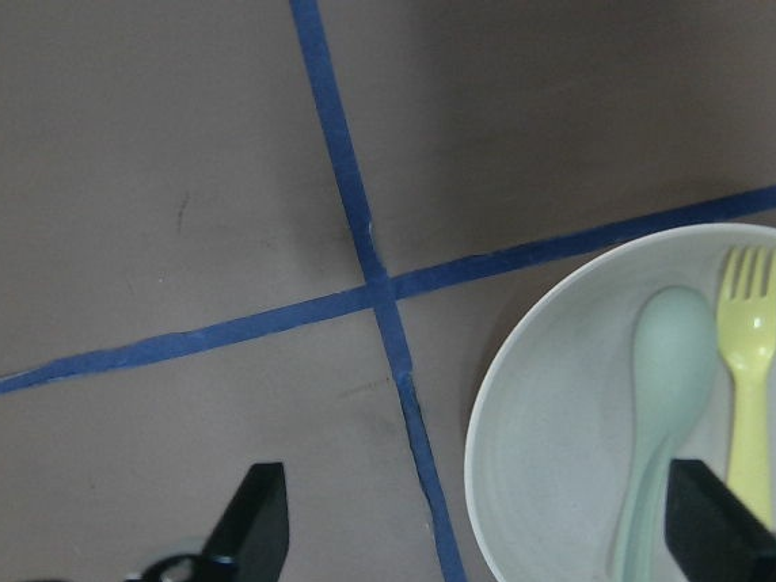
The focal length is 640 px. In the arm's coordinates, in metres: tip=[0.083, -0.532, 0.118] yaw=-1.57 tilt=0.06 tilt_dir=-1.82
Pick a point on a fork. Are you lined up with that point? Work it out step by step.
Fork: at (749, 292)
Going straight down, the gripper lands at: (447, 354)
Offset right in the image ≈ 0.123 m
Offset up in the image ≈ 0.026 m
Image right, in the arm's axes = (cos(yaw), sin(yaw)) = (cos(-1.57), sin(-1.57)) = (0.001, -1.000)
Image up, in the arm's axes = (-sin(yaw), cos(yaw)) = (1.000, 0.001)
Move = offset right * image right + offset up * image up = 0.123 * (0.001, -1.000) + 0.026 * (1.000, 0.001) = (0.026, -0.123) m
New position = tip + move = (0.083, -0.532) + (0.026, -0.123) = (0.109, -0.655) m
Distance to move = sqrt(0.026^2 + (-0.123)^2) = 0.126 m
Lined up (within 0.02 m)? 0.126 >= 0.02, so no
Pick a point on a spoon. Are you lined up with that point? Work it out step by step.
Spoon: at (673, 335)
Going straight down, the gripper lands at: (447, 354)
Offset right in the image ≈ 0.097 m
Offset up in the image ≈ 0.006 m
Image right, in the arm's axes = (cos(yaw), sin(yaw)) = (cos(-1.57), sin(-1.57)) = (0.001, -1.000)
Image up, in the arm's axes = (-sin(yaw), cos(yaw)) = (1.000, 0.001)
Move = offset right * image right + offset up * image up = 0.097 * (0.001, -1.000) + 0.006 * (1.000, 0.001) = (0.006, -0.097) m
New position = tip + move = (0.083, -0.532) + (0.006, -0.097) = (0.089, -0.629) m
Distance to move = sqrt(0.006^2 + (-0.097)^2) = 0.097 m
Lined up (within 0.02 m)? 0.097 >= 0.02, so no
